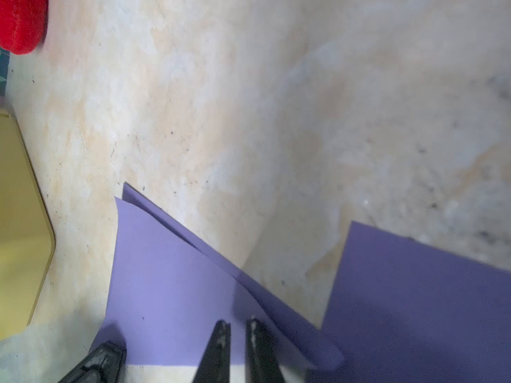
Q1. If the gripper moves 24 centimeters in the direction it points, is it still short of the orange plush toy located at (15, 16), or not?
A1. nope

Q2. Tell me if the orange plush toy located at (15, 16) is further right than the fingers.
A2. nope

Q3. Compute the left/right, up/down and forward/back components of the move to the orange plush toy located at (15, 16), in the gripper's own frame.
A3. left by 18.2 centimeters, up by 12.8 centimeters, forward by 17.2 centimeters

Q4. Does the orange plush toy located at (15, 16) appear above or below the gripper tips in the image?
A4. above

